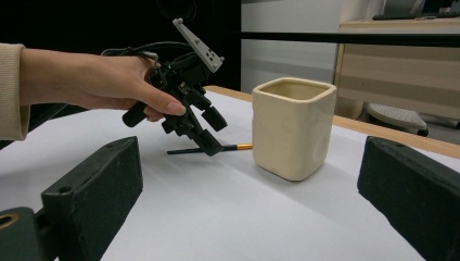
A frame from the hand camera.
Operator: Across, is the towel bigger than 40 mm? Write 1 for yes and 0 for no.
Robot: I can't tell, because I don't see any towel.
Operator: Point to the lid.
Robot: I can't spot any lid.
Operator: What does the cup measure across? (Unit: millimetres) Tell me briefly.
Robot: The span of the cup from edge to edge is 97 mm.
